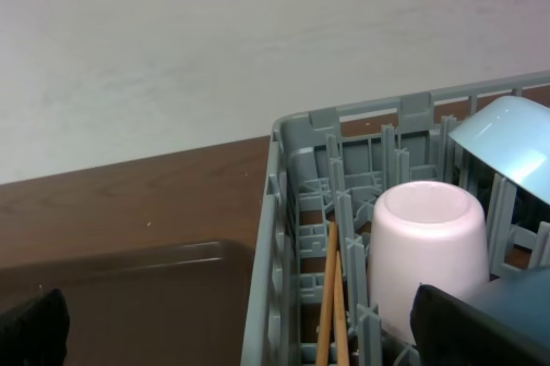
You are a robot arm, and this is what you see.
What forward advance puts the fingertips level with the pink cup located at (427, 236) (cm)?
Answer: about 8.9 centimetres
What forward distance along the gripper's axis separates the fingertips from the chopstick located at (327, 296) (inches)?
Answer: about 5.5 inches
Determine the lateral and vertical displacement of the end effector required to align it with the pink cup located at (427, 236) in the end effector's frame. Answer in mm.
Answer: right by 104 millimetres / down by 31 millimetres
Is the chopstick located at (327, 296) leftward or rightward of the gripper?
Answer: right
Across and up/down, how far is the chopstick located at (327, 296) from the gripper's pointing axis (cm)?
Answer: right by 7.3 centimetres / down by 11.6 centimetres
